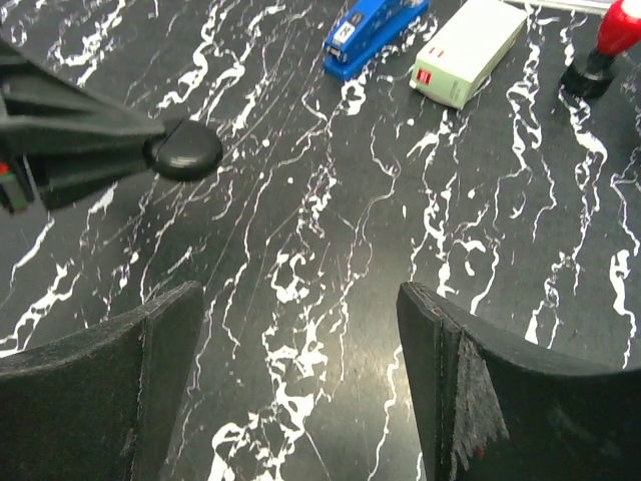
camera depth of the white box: 14 inches
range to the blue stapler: 16 inches
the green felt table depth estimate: not in frame
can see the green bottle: no
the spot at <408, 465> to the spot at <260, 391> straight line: 4 inches
